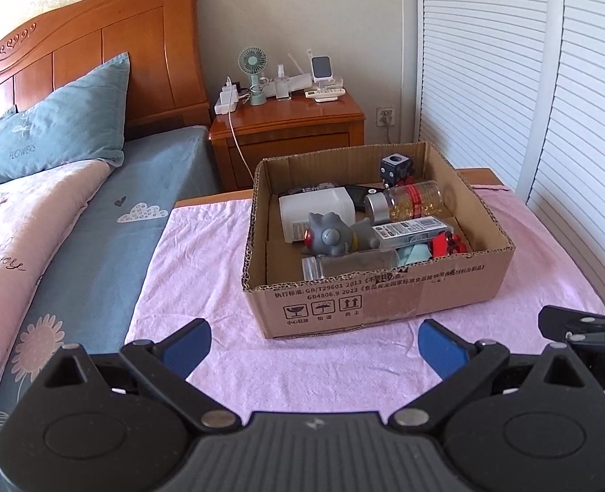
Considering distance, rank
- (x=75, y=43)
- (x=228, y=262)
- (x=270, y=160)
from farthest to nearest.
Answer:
(x=75, y=43), (x=270, y=160), (x=228, y=262)

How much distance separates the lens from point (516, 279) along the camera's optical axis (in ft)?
1.057

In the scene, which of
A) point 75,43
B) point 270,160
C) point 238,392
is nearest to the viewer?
point 238,392

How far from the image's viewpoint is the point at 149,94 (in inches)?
38.18

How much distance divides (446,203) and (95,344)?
557 mm

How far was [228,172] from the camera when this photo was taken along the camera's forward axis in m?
1.005

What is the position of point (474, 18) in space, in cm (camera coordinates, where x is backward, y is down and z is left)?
(-67.1, -65.0, -48.5)

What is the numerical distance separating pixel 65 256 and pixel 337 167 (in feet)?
1.964

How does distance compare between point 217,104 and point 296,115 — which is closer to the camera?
point 296,115

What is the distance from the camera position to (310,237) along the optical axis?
32.8 cm

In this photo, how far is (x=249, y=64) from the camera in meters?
0.982

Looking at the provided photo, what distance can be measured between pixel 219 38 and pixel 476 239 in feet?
3.807

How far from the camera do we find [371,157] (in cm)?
45.4

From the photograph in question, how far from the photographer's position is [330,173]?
467mm

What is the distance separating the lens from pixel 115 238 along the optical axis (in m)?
0.614

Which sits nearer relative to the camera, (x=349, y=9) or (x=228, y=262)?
(x=228, y=262)

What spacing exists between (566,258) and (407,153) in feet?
0.904

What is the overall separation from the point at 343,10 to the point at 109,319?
125.5 cm

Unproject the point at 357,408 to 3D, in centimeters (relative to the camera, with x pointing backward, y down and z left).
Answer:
(-25.0, 13.8, -4.5)

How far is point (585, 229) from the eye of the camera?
17.75 inches

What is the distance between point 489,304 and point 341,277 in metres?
0.178

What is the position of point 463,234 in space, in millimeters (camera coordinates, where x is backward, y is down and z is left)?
(-364, -14, -195)

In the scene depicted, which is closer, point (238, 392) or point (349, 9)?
point (238, 392)
